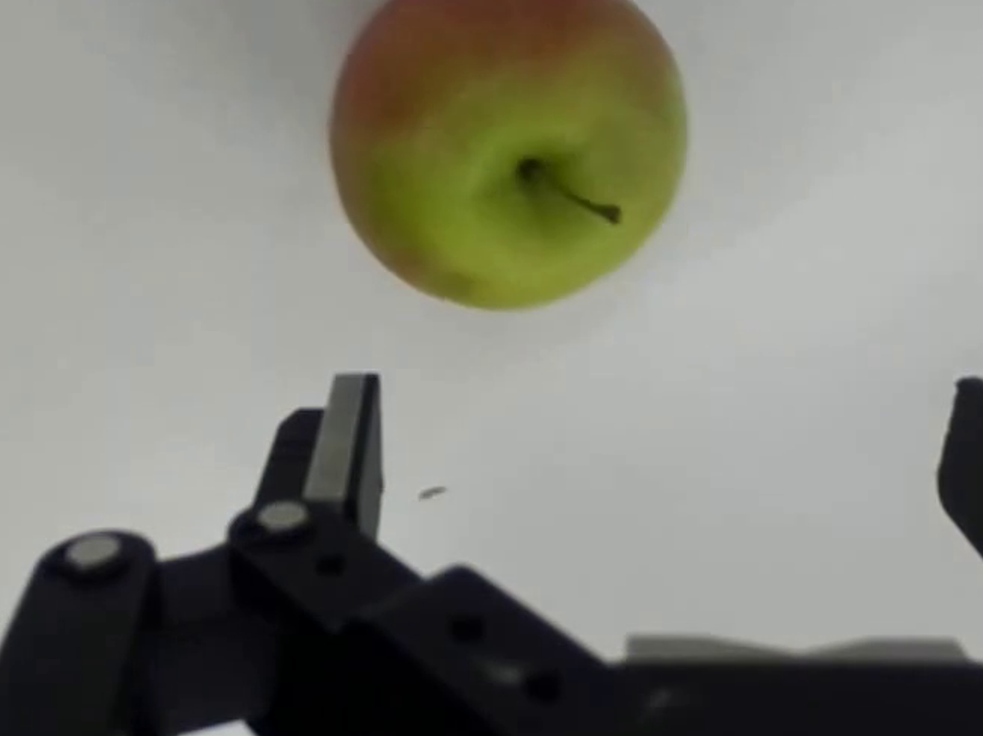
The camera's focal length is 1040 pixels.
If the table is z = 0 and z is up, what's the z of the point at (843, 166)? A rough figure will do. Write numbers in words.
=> Zero millimetres
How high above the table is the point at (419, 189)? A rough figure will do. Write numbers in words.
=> Sixty-one millimetres
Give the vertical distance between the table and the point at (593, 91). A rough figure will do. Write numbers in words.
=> Sixty millimetres
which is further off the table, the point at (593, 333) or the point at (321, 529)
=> The point at (321, 529)
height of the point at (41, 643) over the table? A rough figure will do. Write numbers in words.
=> One hundred forty-five millimetres
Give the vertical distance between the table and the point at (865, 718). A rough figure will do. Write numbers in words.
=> One hundred seventy-one millimetres
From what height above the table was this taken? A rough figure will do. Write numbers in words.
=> Two hundred eighteen millimetres
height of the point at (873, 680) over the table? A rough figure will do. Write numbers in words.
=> One hundred sixty-seven millimetres
